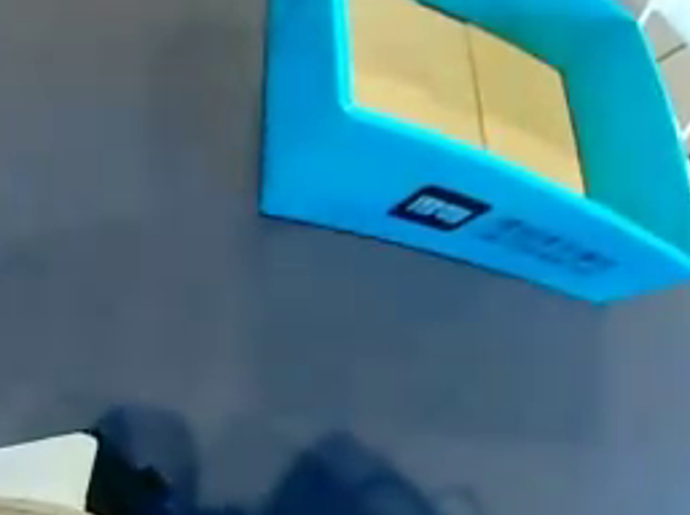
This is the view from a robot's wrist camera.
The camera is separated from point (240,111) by 428 millimetres.
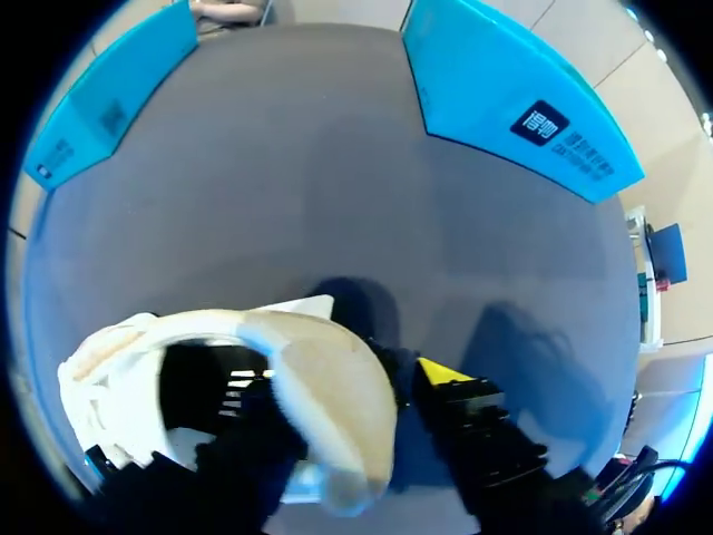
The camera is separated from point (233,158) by 160 millimetres.
